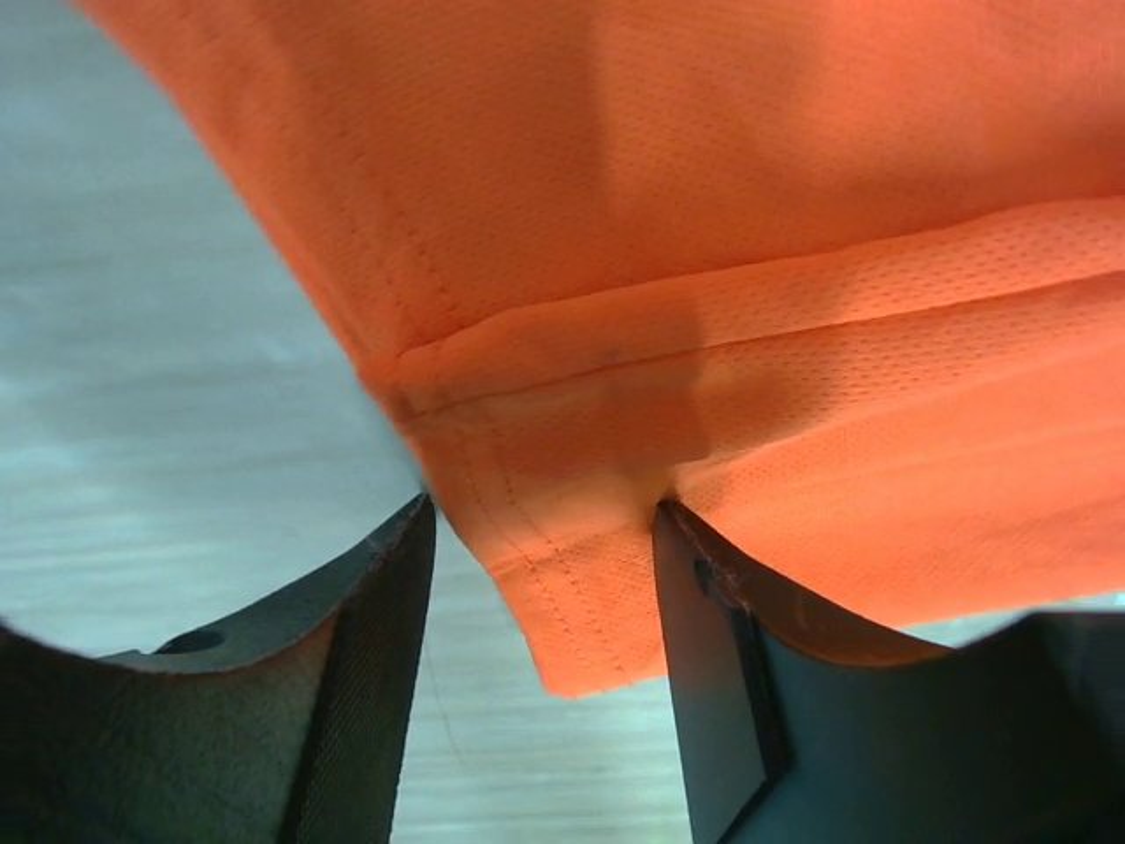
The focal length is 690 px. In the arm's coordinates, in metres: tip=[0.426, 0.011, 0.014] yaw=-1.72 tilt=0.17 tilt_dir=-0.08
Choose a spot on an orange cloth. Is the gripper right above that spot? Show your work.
Orange cloth: pixel (770, 259)
Spot straight below the gripper: (548, 510)
Error right in the image ≈ 0.038 m
Error up in the image ≈ 0.057 m
Image right, in the arm's axes = (cos(yaw), sin(yaw)) = (cos(-1.72), sin(-1.72)) = (-0.149, -0.989)
Image up, in the arm's axes = (-sin(yaw), cos(yaw)) = (0.989, -0.149)
Move = error right · image right + error up · image up = 0.038 · (-0.149, -0.989) + 0.057 · (0.989, -0.149) = (0.051, -0.046) m
Target = tip + move = (0.426, 0.011) + (0.051, -0.046) = (0.477, -0.035) m
Length of the move = √(0.051² + (-0.046)²) = 0.069 m
Lined up (within 0.02 m)? 0.069 ≥ 0.02, so no
